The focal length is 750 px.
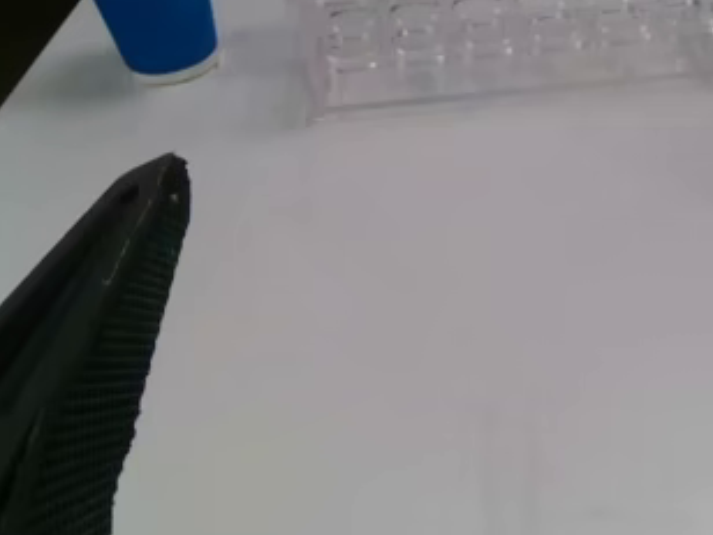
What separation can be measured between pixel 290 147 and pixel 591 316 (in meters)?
0.188

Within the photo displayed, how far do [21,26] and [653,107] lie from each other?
250.5 centimetres

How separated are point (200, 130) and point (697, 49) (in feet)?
0.912

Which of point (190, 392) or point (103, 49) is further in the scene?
point (103, 49)

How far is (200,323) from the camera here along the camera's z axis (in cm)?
31.8

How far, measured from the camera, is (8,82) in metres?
2.188

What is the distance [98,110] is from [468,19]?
0.754 ft

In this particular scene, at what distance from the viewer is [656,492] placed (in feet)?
0.778

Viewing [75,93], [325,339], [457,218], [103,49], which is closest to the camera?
[325,339]

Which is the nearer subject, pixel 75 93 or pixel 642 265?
pixel 642 265

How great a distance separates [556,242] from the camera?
0.321 meters

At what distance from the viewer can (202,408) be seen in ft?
0.945

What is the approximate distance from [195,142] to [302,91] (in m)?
0.069

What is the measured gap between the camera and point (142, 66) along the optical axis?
0.458 meters

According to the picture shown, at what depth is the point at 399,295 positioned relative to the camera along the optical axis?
1.029 ft

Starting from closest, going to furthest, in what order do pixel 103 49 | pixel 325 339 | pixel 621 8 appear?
1. pixel 325 339
2. pixel 621 8
3. pixel 103 49

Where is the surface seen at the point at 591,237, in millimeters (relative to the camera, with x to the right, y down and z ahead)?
(102, -13, 320)

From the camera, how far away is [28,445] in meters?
0.074

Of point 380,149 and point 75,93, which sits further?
point 75,93

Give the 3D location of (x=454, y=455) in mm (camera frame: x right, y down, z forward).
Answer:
(34, 63, 258)

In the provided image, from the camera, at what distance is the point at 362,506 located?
250 millimetres

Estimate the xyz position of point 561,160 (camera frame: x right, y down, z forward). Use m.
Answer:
(0.101, -0.052, 0.360)

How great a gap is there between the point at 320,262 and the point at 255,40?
0.738 ft
